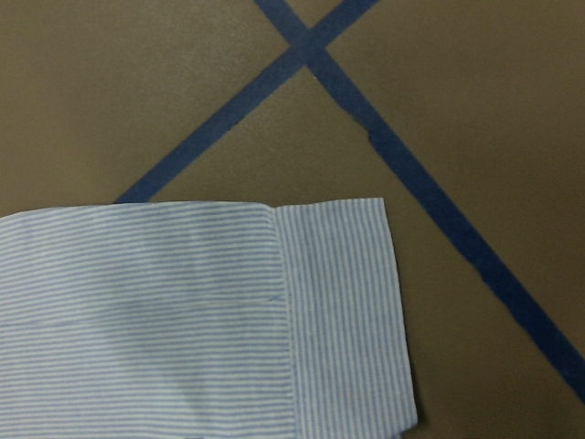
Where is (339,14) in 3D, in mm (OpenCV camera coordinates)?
(19, -85, 176)

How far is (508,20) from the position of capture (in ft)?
0.535

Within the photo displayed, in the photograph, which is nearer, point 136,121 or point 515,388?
point 515,388

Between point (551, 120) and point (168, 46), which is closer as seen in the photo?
point (551, 120)

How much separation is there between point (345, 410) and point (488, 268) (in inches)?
3.02

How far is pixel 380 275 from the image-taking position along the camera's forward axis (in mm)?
165

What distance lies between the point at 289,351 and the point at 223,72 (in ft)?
0.399

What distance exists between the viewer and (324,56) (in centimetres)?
17.7

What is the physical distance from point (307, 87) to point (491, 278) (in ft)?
0.346

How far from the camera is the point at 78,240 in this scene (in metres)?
0.193

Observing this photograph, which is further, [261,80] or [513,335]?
[261,80]

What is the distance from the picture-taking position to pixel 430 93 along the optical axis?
0.168 m

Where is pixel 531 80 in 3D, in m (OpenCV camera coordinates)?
(0.091, -0.052, 0.161)

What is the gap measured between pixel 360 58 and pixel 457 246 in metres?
0.085

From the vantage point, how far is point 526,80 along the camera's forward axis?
161mm

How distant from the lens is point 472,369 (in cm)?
16.0

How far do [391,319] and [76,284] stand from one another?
0.459ft

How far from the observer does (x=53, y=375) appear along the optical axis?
19.1cm

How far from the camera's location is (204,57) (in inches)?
7.38

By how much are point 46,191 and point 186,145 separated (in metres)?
0.074

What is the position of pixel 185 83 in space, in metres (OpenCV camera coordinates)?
(-0.048, -0.060, 0.189)
